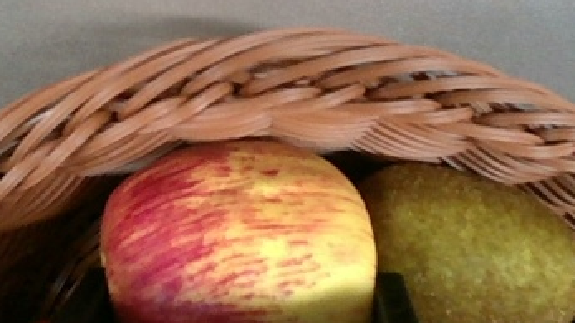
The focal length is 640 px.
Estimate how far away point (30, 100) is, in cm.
13.1
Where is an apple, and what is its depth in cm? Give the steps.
Position in the image: (237, 245)
Endpoints: (114, 308), (375, 271)
Size in pixels = sqrt((375 - 114)^2 + (308 - 271)^2) = 264 px
Physical size ≈ 5.6 cm
Distance from the camera = focal length * physical size / size in pixels = 640 * 5.6 / 264 = 13.6 cm
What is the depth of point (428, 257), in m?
0.158
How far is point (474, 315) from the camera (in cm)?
15.8
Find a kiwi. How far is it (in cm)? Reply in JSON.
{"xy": [484, 254], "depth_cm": 15.8}
